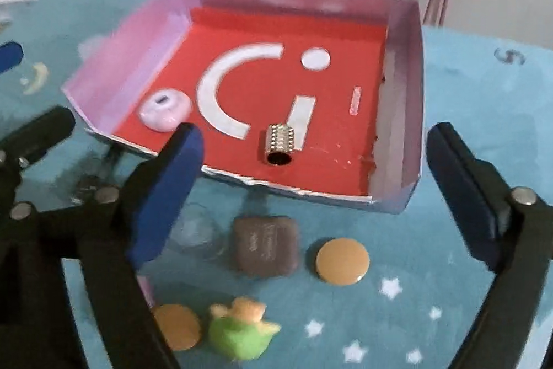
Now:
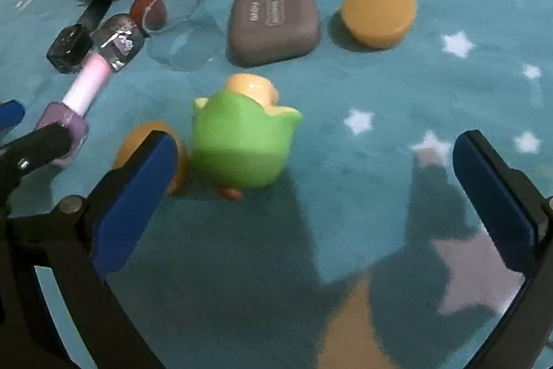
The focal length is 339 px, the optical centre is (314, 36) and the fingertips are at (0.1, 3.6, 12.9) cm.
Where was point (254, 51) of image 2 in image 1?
[251, 272]
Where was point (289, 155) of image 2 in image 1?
[266, 348]
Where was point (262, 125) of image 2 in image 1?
[256, 339]
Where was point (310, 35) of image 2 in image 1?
[292, 270]
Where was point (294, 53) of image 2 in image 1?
[278, 276]
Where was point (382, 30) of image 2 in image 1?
[341, 282]
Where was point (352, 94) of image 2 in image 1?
[313, 309]
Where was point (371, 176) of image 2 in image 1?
[315, 361]
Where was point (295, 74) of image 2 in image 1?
[277, 288]
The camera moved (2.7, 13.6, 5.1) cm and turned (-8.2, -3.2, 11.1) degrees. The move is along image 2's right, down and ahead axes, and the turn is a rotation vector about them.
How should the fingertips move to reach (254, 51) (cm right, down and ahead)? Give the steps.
Same point in image 1: (251, 272)
Lens distortion: too large to triangulate
Depth by eye ≈ 16.9 cm
Right of the camera = (x - centre x) × depth / focal length = (254 - 314) × 16.9 / 339 = -3.0 cm
Down from the camera = (y - centre y) × depth / focal length = (51 - 36) × 16.9 / 339 = 0.7 cm
From the fingertips = (right, down, depth) - fingertips = (-3.0, 0.7, 16.9) - (0.1, 3.6, 12.9) = (-3.1, -2.9, 4.0) cm
Between the fingers? no
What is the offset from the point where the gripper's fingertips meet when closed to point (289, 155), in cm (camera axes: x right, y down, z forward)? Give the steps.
Same point in image 1: (266, 348)
Lens distortion: too large to triangulate
Depth by eye ≈ 13.9 cm
Right of the camera ≈ -1.1 cm
Down from the camera ≈ 5.1 cm
From the fingertips = (right, down, depth) - fingertips = (-1.1, 5.1, 13.9) - (0.1, 3.6, 12.9) = (-1.2, 1.5, 1.0) cm
Between the fingers? maybe
